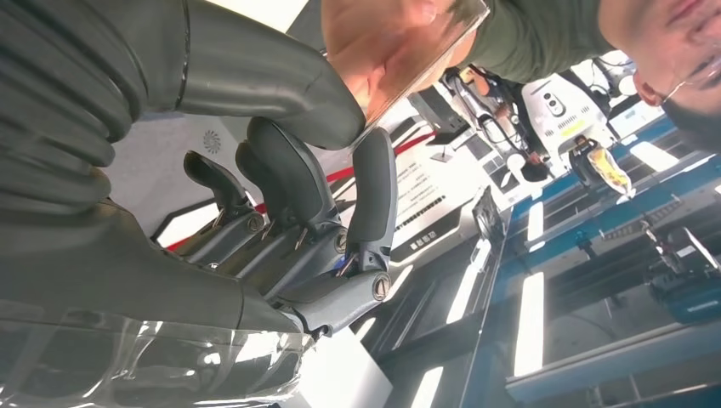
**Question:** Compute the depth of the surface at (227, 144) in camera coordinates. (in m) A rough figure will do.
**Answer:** 1.4m

